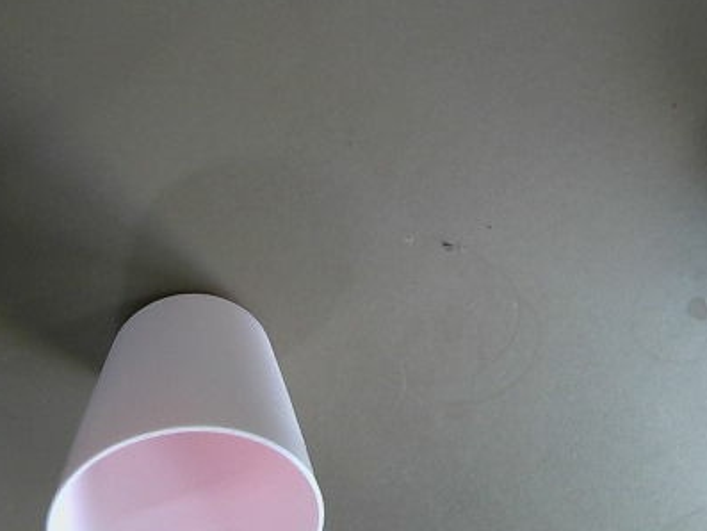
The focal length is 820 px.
As for the spot at 389,369 and the spot at 504,77, the farther away is the spot at 389,369.
The distance from the camera to the spot at 312,383 comes out to 32.4cm.
The range from the camera to the spot at 471,360 is 33.0cm.
The spot at 284,522 has a depth from the camera of 26.5cm.
Measured from the camera, the spot at 524,474 is 36.8cm away.
The straight-line distance between the spot at 504,77 and the spot at 389,369 is 12.3cm.
Straight-line distance, the spot at 524,474 to the spot at 471,360: 7.2cm.
The camera depth at the spot at 501,243 is 30.4cm.
